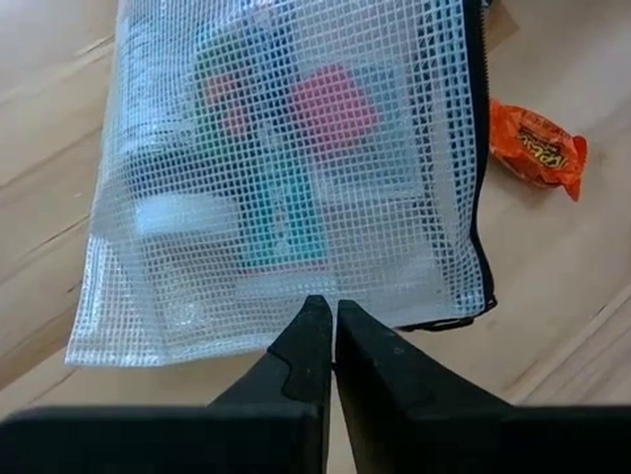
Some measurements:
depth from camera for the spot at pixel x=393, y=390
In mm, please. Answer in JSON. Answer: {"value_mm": 63}
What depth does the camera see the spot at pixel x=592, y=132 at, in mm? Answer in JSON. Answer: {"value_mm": 313}
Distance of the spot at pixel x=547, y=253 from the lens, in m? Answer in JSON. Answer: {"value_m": 0.289}
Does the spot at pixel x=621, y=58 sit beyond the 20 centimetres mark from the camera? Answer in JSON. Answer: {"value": true}
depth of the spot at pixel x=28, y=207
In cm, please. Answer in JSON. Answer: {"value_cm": 22.3}
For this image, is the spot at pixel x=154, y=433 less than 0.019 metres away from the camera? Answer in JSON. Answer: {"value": false}
